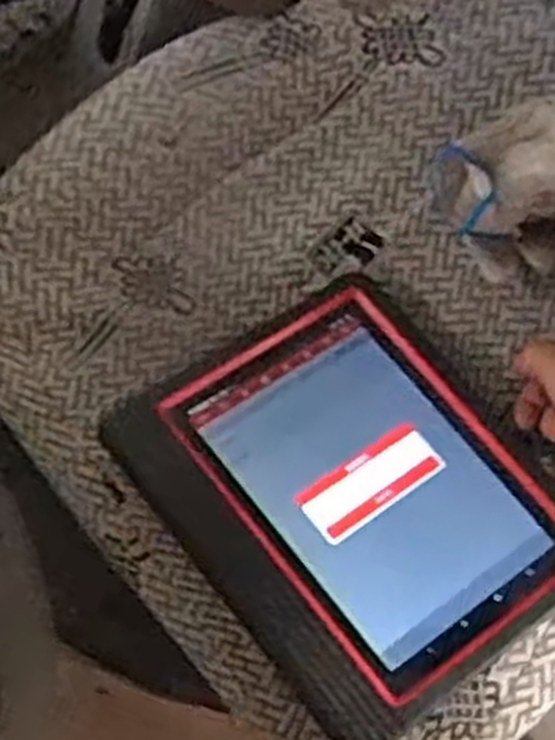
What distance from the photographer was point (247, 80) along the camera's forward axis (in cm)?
74.5

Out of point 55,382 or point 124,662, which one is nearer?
point 55,382

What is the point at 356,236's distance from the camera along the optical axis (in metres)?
0.736

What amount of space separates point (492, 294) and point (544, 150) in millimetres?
105

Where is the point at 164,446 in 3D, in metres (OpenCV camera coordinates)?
(-0.070, 0.049, 0.639)

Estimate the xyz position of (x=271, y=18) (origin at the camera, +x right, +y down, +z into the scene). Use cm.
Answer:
(-0.3, -23.9, 74.2)

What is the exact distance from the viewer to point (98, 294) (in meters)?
0.724

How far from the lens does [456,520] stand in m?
0.631

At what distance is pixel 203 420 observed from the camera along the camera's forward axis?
25.54 inches

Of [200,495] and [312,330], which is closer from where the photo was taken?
[200,495]

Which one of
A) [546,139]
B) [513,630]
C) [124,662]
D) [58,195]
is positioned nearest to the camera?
[513,630]

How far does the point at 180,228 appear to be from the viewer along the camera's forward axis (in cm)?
74.1

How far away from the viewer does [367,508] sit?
0.626 metres

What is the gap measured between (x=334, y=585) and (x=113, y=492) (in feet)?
0.551

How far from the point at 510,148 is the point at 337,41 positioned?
165 millimetres

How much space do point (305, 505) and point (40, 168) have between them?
299 millimetres

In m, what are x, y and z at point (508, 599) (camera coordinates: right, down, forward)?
(0.140, 0.139, 0.600)

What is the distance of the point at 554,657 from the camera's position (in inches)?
24.19

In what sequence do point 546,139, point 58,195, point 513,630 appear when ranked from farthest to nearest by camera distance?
1. point 58,195
2. point 546,139
3. point 513,630

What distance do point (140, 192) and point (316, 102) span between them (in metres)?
0.140

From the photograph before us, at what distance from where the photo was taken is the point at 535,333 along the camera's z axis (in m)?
0.701

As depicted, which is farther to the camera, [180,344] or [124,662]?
[124,662]

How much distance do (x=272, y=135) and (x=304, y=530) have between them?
29.6 centimetres
